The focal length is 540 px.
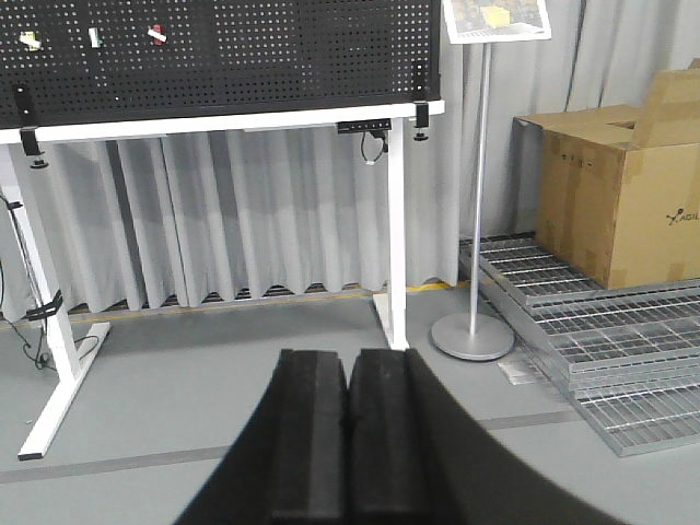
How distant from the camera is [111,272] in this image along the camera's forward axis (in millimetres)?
2093

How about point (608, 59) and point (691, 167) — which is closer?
point (691, 167)

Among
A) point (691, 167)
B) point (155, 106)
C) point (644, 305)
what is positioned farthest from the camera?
point (644, 305)

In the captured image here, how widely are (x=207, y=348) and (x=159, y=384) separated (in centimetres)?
22.0

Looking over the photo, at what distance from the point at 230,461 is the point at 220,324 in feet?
6.639

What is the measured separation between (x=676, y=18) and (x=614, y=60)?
0.252m

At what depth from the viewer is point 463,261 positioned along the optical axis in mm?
2201

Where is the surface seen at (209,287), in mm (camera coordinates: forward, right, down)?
(2149, -545, 164)

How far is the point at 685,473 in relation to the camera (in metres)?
1.267

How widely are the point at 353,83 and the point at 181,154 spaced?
891 mm

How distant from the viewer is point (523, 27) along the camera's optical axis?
144.8 cm

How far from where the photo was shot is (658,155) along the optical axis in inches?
60.66

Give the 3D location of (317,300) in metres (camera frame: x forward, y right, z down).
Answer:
(2.170, -0.119, 0.219)

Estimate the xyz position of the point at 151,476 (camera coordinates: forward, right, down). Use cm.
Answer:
(135.7, -48.5, 57.2)

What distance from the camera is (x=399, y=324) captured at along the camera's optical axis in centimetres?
177.8

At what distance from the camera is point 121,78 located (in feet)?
3.865

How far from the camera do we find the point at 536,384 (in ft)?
5.292

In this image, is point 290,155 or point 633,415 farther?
point 290,155

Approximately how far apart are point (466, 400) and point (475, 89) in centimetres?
112.8

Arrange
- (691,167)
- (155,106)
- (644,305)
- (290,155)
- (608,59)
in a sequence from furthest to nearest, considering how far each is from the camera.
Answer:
(608,59) → (290,155) → (644,305) → (691,167) → (155,106)

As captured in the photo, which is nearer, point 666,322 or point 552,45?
point 666,322

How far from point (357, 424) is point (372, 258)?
204.7 cm

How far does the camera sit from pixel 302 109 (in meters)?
1.254
